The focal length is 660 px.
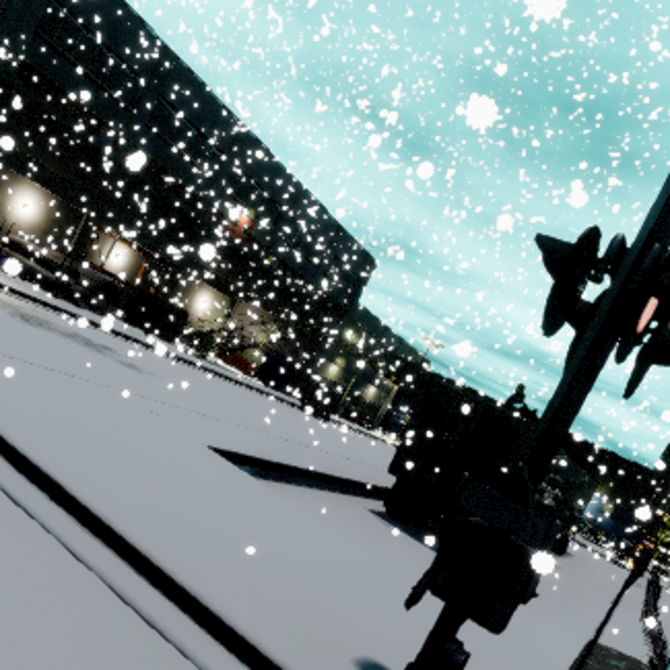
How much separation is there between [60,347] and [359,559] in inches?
441

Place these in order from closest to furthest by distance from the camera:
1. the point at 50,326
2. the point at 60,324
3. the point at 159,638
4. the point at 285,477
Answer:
the point at 159,638, the point at 285,477, the point at 50,326, the point at 60,324

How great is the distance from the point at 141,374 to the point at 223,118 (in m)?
28.7

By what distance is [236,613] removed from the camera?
514cm

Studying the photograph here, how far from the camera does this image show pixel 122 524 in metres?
5.81

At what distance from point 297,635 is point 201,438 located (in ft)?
24.9

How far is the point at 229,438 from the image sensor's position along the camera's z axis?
14464mm

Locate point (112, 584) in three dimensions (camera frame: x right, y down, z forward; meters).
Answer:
(-1.84, 2.07, 5.08)

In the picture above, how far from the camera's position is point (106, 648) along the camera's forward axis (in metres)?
4.21

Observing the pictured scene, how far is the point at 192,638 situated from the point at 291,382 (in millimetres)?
42989

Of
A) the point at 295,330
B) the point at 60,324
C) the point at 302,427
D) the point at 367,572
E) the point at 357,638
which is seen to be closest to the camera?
the point at 357,638

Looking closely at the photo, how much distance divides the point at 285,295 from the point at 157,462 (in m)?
48.3

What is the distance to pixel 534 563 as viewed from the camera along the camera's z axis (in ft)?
12.4

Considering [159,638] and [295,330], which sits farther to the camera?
[295,330]

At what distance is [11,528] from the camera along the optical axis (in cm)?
526

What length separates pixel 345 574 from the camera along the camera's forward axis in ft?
26.8

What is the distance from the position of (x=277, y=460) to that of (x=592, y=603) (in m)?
11.6

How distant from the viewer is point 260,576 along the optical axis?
645 centimetres

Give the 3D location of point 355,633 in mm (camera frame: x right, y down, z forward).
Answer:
(195, 2963, 6209)

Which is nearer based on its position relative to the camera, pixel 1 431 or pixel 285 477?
pixel 1 431

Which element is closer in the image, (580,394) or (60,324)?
(580,394)

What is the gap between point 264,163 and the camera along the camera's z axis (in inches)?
1935

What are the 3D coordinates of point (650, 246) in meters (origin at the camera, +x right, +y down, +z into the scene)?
(1.99, -0.52, 4.52)
